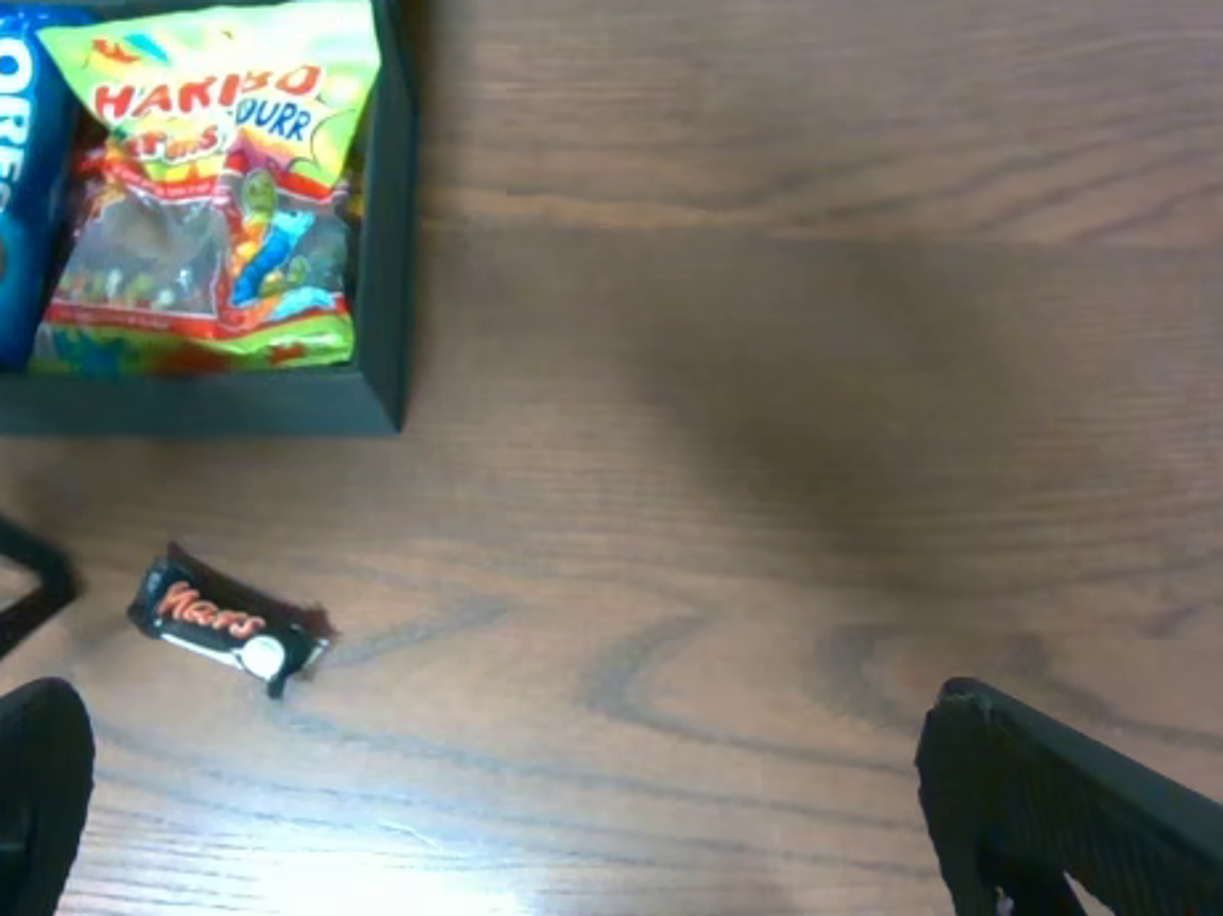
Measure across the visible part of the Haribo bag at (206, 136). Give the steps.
Physical span ≈ 15.1 cm
Endpoints: (201, 370), (210, 9)
Span in the image = √((210 − 201)² + (370 − 9)²) = 361 px
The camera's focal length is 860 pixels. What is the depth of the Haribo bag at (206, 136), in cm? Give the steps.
Distance from the camera = focal length × physical span ÷ span in the image = 860 × 15.1 ÷ 361 = 36.0 cm
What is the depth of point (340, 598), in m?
0.371
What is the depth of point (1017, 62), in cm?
42.6
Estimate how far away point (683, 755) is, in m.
0.343
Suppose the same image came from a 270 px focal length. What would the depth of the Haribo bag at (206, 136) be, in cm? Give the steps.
Distance from the camera = focal length × physical span ÷ span in the image = 270 × 15.1 ÷ 361 = 11.3 cm
